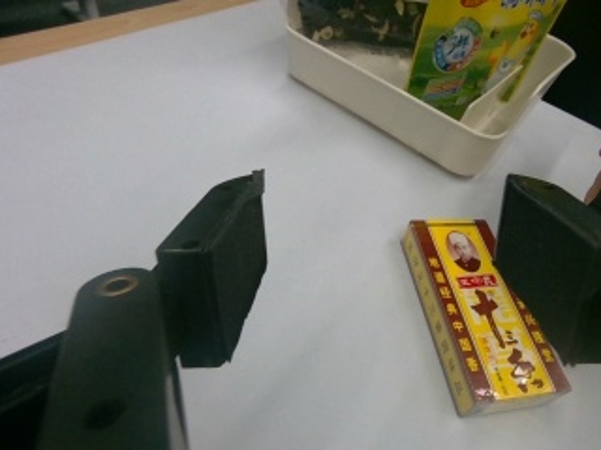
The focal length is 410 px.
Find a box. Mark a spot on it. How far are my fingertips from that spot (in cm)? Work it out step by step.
Where the fingertips would meet: at (374, 207), depth ≈ 10.8 cm
Box: at (502, 368), depth ≈ 21.3 cm
Forward = object depth - fingertip depth = 21.3 - 10.8 = 10.5 cm
Right of the fingertips ≈ 7.2 cm
Down from the fingertips ≈ 8.0 cm
Straight-line distance = sqrt(forward^2 + right^2 + down^2) = sqrt(10.5^2 + 7.2^2 + 8.0^2) = 15.0 cm
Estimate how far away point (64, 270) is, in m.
0.218
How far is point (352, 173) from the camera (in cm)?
32.6
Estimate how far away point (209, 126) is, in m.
0.325
